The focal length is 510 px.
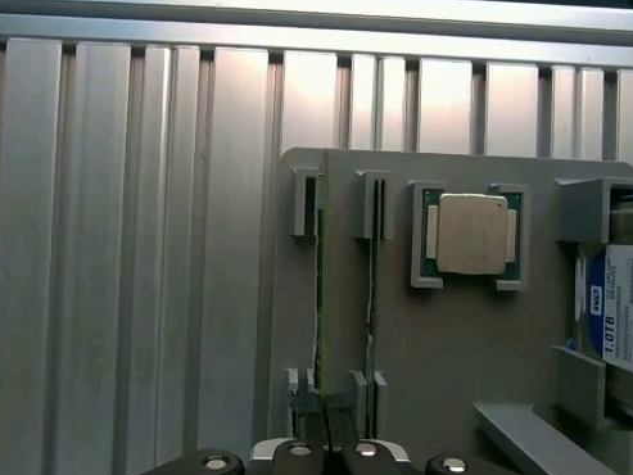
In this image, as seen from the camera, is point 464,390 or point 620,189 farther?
point 464,390

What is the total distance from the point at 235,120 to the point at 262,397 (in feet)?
0.520

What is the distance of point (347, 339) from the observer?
0.932 ft

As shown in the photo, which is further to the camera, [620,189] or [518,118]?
[518,118]

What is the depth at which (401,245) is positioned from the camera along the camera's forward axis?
285 mm

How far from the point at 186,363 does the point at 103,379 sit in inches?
1.88

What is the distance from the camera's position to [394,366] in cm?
28.6

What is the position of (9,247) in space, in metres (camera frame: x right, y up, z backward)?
(-0.174, -0.006, -0.278)

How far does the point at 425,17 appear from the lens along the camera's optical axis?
0.293m

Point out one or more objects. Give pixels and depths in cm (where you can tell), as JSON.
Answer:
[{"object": "ram", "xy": [320, 279]}, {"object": "grey holder", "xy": [439, 343], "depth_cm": 28.8}, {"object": "CPU", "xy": [471, 233], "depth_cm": 27.5}]

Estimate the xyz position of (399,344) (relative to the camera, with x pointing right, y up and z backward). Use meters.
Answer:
(0.046, -0.060, -0.286)

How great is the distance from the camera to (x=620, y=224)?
25.1 centimetres

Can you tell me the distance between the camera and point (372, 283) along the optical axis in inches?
10.85

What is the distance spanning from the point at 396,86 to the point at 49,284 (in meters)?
0.229

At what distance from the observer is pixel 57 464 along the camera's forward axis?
0.922 feet

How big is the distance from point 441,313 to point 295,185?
109 millimetres

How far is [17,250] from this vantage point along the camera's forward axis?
0.278m
